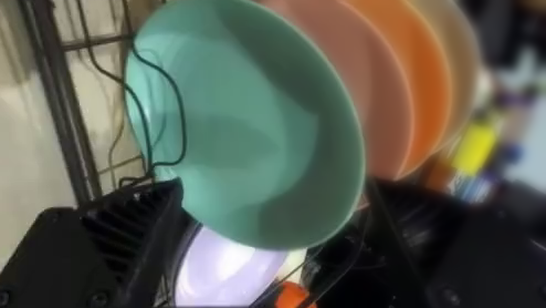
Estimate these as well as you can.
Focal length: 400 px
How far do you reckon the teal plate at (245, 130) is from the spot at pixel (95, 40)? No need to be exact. ~10cm
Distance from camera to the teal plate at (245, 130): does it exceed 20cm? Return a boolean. True
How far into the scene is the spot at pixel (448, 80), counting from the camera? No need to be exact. That's 27cm.
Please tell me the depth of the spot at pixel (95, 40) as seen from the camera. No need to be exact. Roughly 24cm from the viewpoint.
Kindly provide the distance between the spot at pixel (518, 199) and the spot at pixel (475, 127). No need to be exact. It comes to 202cm.
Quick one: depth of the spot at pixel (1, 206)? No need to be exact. Estimated at 26cm.
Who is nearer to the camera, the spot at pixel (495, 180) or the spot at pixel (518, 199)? Looks like the spot at pixel (495, 180).
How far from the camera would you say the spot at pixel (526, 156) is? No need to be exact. Its depth is about 362cm.
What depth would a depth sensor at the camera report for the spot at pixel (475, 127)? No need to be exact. I'd estimate 151cm.
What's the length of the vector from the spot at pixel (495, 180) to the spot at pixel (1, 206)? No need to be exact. Approximately 262cm.
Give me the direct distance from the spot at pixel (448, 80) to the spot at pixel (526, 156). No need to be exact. Around 397cm, point to point.
